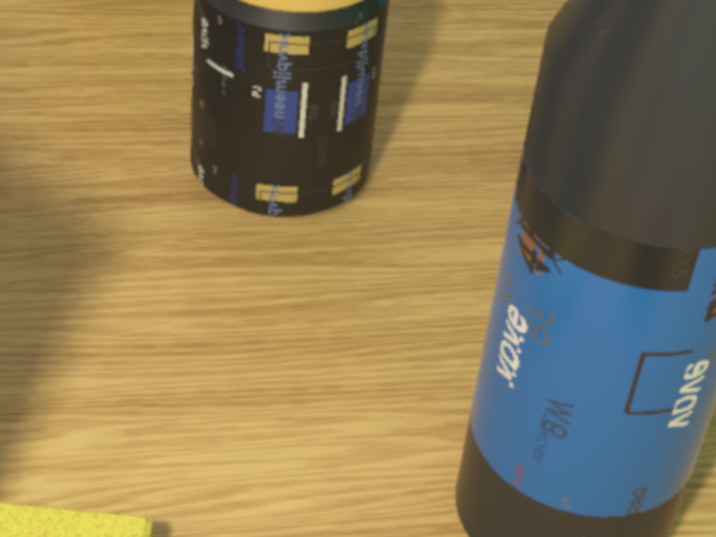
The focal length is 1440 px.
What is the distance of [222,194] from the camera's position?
2.023 ft

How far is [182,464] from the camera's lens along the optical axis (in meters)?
0.512

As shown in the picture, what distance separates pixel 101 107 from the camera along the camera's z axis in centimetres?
67.4

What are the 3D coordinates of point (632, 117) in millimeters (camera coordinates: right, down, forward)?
(70, -38, 367)

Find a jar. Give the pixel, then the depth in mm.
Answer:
(286, 53), 562 mm

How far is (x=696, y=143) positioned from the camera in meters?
0.365

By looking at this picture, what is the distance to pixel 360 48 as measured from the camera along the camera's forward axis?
0.575 m

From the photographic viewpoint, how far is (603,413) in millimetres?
429

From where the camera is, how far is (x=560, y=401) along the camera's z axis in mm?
432

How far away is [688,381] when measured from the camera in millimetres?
424

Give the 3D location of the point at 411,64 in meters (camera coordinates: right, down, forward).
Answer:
(0.027, -0.103, 0.726)
